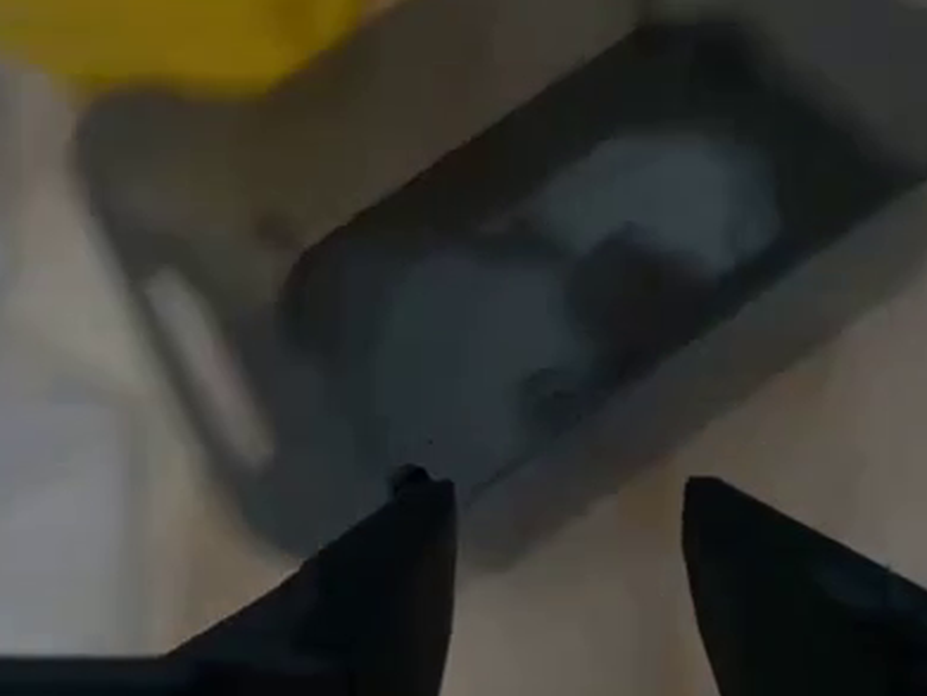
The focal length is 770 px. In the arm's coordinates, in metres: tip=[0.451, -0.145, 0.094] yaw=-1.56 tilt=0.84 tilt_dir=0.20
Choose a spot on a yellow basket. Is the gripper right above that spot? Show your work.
Yellow basket: pixel (210, 20)
Spot straight below the gripper: (635, 627)
Gap right in the picture ≈ -0.112 m
Gap up in the picture ≈ 0.174 m
Picture right, in the arm's axes = (cos(yaw), sin(yaw)) = (cos(-1.56), sin(-1.56)) = (0.011, -1.000)
Picture up, in the arm's axes = (-sin(yaw), cos(yaw)) = (1.000, 0.011)
Move = gap right · picture right + gap up · picture up = -0.112 · (0.011, -1.000) + 0.174 · (1.000, 0.011) = (0.173, 0.114) m
Target = tip + move = (0.451, -0.145) + (0.173, 0.114) = (0.624, -0.031) m
Length of the move = √(0.173² + 0.114²) = 0.207 m
Lined up (within 0.02 m)? 0.207 ≥ 0.02, so no
